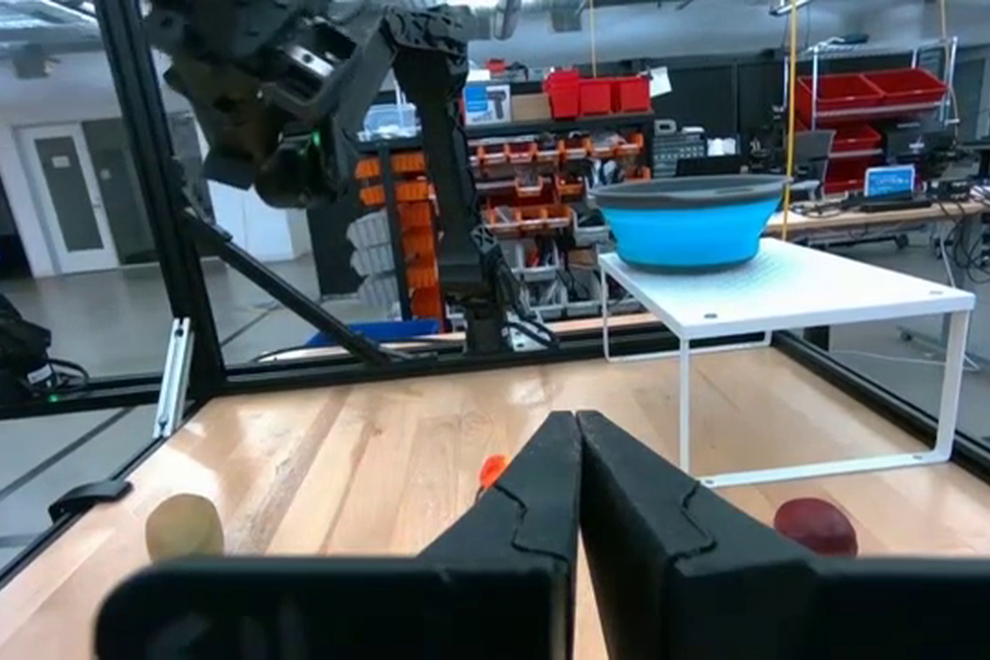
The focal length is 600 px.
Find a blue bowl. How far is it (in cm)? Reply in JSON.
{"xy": [688, 222], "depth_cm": 53.2}
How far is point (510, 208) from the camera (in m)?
2.337
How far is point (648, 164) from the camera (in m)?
2.331
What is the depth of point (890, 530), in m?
0.394
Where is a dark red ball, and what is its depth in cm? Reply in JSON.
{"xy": [811, 521], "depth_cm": 35.2}
